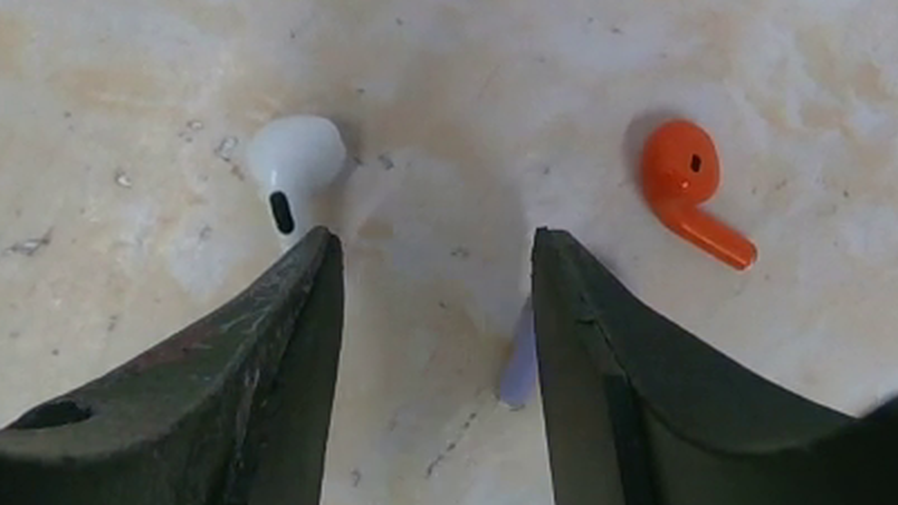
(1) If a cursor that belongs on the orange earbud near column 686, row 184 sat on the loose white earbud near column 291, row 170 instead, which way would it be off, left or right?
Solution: Left.
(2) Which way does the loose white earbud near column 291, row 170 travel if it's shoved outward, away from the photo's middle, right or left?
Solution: Left.
